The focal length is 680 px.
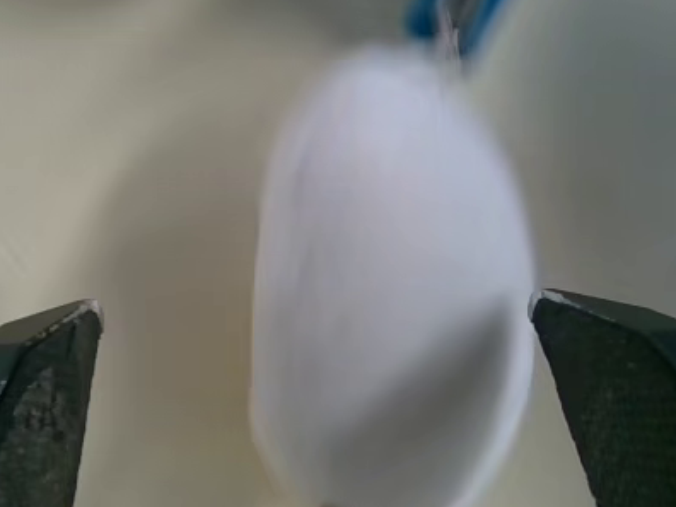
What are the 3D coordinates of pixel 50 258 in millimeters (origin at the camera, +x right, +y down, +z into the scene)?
(-63, 1, 142)

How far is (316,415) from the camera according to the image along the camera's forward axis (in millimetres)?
96

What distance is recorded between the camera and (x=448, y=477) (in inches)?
4.06

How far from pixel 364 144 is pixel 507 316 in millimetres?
38

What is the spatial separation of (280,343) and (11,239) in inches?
3.15

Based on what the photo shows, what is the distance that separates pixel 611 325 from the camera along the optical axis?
8.7 centimetres

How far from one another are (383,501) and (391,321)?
0.026 meters

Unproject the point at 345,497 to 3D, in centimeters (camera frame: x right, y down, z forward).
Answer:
(0.1, 3.5, 9.6)

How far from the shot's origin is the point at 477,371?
109mm

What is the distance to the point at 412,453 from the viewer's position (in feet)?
0.329

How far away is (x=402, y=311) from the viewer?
0.103 m

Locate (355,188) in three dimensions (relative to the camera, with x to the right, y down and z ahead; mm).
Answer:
(3, -10, 105)

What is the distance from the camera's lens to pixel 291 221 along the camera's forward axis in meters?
0.103

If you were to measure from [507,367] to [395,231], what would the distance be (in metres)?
0.030

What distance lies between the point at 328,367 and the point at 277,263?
0.018 metres

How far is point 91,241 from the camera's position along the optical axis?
0.146m

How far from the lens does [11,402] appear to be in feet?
0.212
